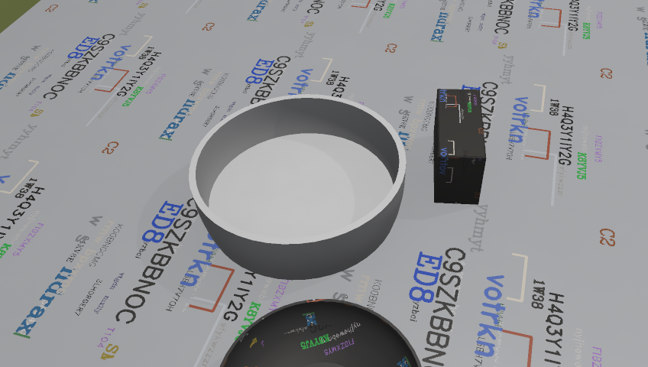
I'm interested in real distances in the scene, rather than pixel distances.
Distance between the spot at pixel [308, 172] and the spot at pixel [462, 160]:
10.2 cm
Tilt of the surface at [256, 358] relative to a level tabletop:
39 degrees
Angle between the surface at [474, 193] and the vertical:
0 degrees
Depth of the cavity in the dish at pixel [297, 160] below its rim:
2.9 cm
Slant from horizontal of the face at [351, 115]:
89 degrees
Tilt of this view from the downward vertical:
45 degrees
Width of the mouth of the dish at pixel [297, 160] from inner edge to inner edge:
12.2 cm
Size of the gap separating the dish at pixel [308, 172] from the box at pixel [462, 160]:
1.9 cm
